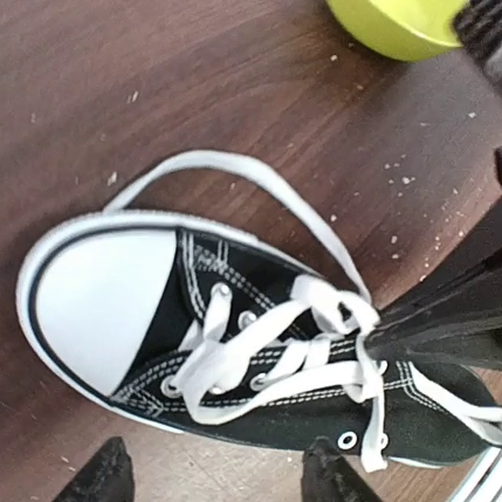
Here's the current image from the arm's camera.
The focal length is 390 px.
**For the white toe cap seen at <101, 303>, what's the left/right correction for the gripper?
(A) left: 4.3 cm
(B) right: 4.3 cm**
(A)

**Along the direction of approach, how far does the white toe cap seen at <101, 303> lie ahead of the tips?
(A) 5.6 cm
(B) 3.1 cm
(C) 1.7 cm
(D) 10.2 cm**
(A)

